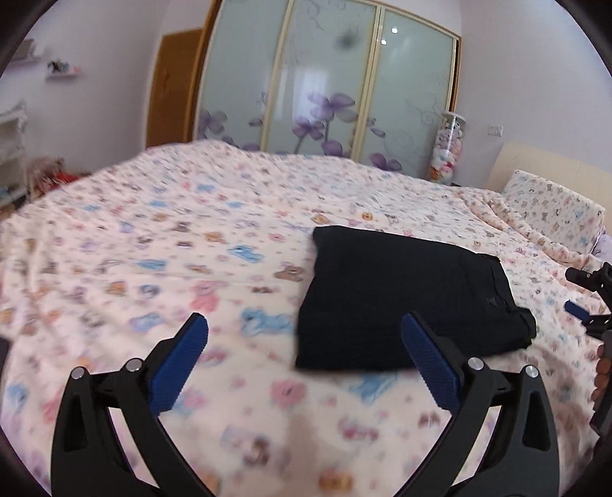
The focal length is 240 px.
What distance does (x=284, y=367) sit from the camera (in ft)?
0.558

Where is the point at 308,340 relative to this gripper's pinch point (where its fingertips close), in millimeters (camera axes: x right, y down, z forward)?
(2, 40, 53)

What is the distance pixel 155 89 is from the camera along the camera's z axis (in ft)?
6.718

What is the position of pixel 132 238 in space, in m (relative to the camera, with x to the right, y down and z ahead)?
(-0.265, -0.017, 0.286)

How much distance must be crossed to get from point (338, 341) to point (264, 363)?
65mm

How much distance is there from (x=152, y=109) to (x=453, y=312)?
11.544 feet

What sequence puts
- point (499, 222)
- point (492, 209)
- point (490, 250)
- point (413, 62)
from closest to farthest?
point (490, 250)
point (499, 222)
point (492, 209)
point (413, 62)

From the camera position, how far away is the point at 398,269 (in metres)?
0.265

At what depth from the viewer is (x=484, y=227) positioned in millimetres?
672

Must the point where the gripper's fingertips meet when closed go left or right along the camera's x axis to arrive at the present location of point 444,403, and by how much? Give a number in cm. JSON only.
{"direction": "right", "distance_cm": 4.9}

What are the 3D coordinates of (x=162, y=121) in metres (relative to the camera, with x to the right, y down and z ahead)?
(-1.839, -1.646, 2.262)

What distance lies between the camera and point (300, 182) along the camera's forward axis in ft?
2.413

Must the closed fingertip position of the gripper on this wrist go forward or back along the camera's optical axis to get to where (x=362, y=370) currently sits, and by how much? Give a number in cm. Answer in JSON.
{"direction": "forward", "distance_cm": 4.0}

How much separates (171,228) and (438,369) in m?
0.376

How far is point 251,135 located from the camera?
1935 millimetres

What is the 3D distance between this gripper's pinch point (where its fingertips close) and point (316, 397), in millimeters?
78

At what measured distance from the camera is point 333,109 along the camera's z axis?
1.802 metres

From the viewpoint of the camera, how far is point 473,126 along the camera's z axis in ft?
4.620

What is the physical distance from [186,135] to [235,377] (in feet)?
7.802

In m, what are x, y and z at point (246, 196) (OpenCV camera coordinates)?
(-0.129, -0.116, 0.490)

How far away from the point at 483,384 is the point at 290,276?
239 mm

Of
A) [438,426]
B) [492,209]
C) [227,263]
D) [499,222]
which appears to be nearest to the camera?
[438,426]

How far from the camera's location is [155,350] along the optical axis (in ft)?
0.229

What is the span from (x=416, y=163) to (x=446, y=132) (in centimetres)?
46.0

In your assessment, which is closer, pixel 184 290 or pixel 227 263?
pixel 184 290

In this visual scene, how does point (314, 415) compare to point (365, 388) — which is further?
point (365, 388)

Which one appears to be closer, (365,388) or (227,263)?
(365,388)
